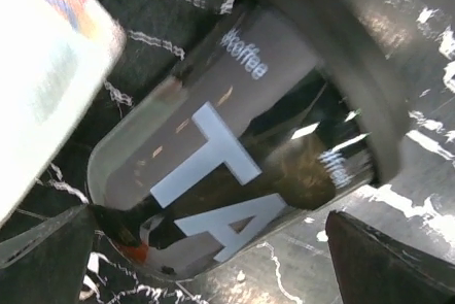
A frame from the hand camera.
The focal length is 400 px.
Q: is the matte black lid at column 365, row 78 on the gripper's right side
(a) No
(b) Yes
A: b
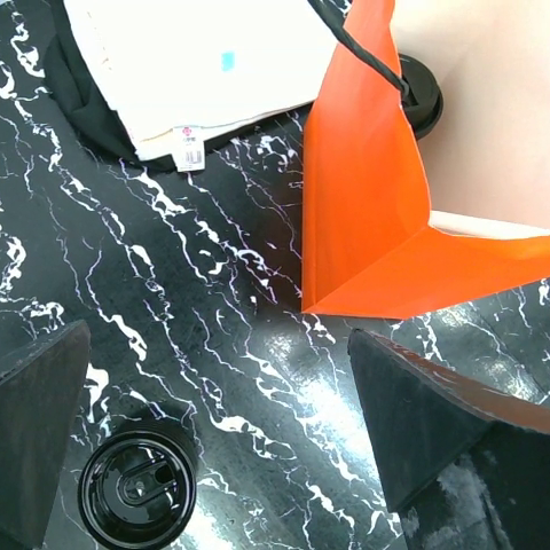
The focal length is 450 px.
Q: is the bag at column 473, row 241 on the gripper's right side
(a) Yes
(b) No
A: a
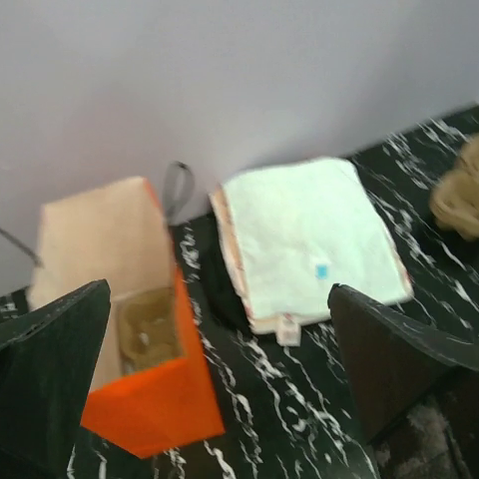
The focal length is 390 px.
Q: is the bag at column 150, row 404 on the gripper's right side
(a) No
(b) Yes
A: a
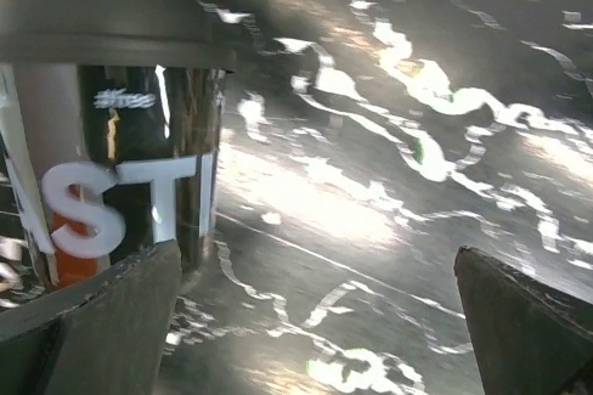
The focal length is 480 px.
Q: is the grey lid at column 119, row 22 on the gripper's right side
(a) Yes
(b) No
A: b
